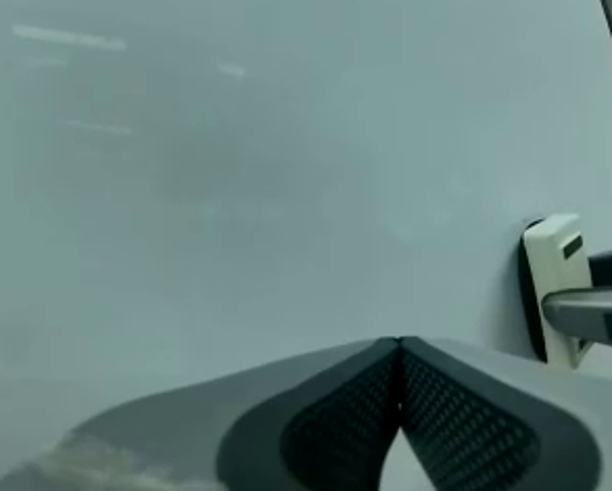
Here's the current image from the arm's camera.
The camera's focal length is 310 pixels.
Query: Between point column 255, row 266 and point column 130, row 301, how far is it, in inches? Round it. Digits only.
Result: 2
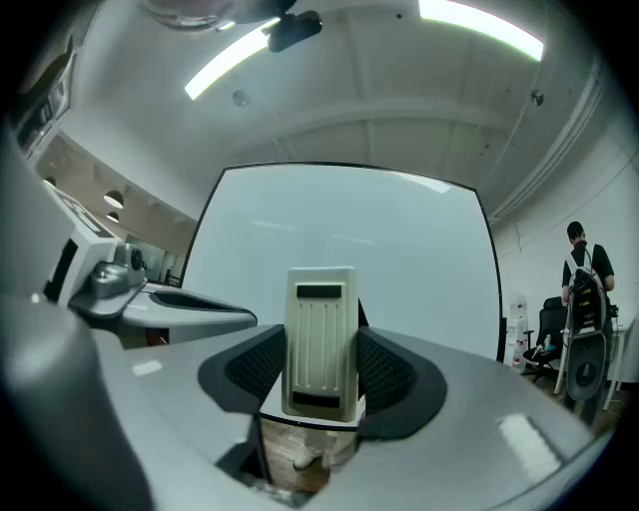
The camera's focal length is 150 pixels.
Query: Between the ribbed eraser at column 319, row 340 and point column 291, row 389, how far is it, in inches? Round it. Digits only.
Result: 2
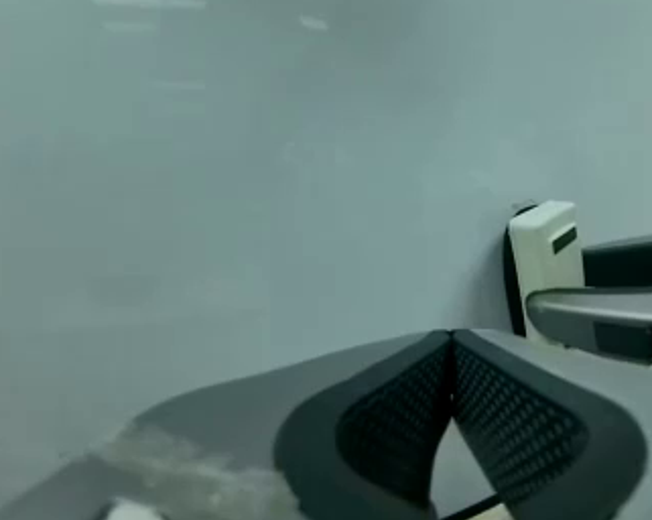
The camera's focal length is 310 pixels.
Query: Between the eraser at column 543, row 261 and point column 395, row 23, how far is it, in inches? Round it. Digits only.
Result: 6
